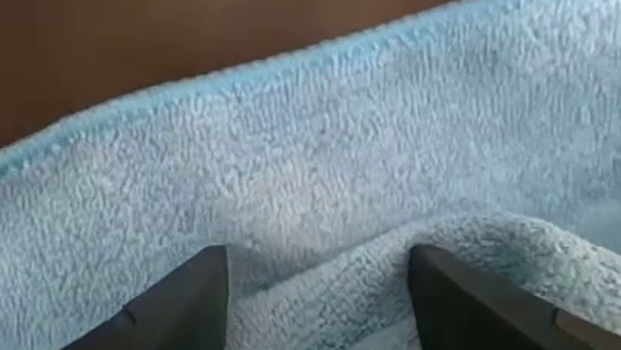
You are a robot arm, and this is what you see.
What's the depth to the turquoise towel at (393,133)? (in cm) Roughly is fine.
11 centimetres
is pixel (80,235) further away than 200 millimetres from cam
No
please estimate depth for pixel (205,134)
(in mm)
107 millimetres
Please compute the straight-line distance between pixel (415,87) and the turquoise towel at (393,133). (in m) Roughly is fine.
0.01 metres
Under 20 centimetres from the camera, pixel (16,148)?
Yes
